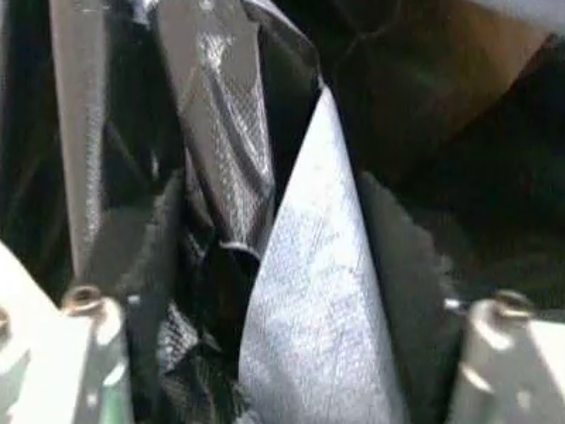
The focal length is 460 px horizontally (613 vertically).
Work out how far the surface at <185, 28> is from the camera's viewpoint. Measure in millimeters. I'd estimate 110mm.
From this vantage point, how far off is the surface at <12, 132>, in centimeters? Maybe 15.4cm.
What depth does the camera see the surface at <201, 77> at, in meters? Its depth is about 0.107m.
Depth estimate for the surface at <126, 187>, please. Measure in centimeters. About 11.1cm from the camera.
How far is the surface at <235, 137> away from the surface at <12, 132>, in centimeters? ~9.9cm
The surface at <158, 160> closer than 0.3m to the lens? yes
